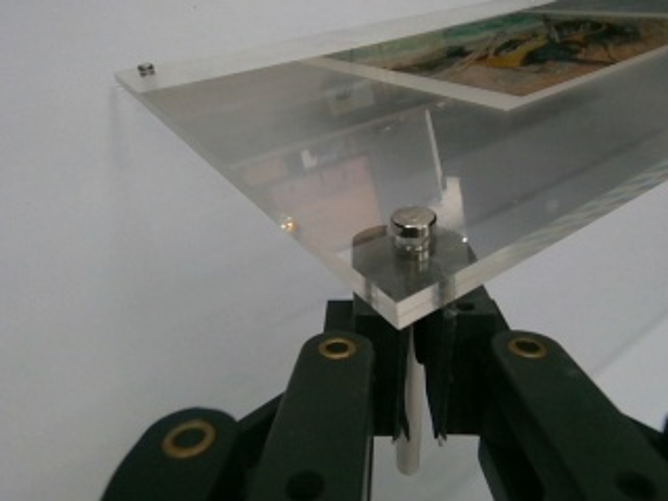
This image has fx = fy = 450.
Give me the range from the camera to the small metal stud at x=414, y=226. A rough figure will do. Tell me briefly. Depth: 8 cm.
